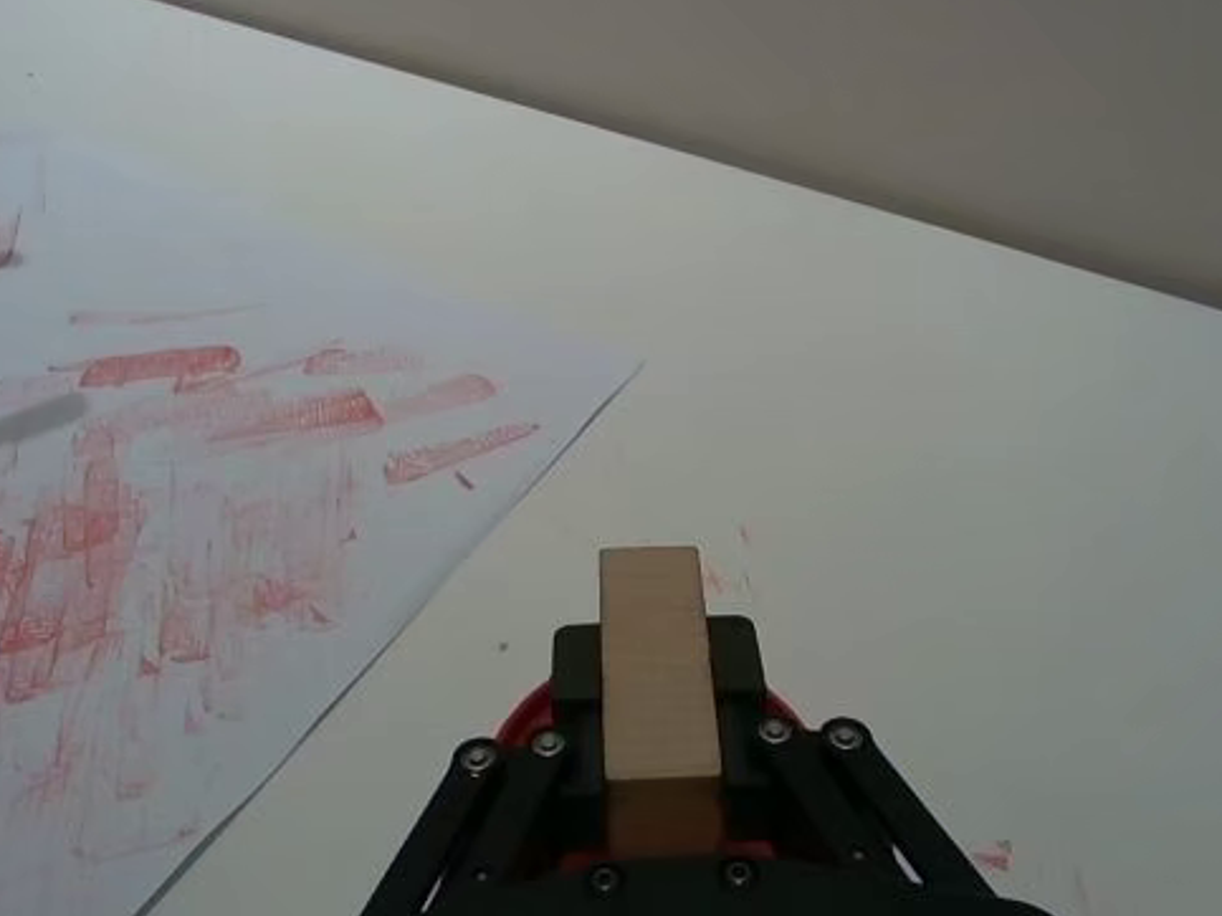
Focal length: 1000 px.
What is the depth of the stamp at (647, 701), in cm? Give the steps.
Actual size: about 1.7 cm
Endpoints: (602, 704), (714, 699)
Size in the image = sqrt((714 - 602)^2 + (704 - 699)^2) = 112 px
Distance = focal length * actual size / size in the image = 1000 * 1.7 / 112 = 15.2 cm
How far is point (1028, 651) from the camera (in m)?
0.21
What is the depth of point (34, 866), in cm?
17.0
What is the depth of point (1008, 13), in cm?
29.8
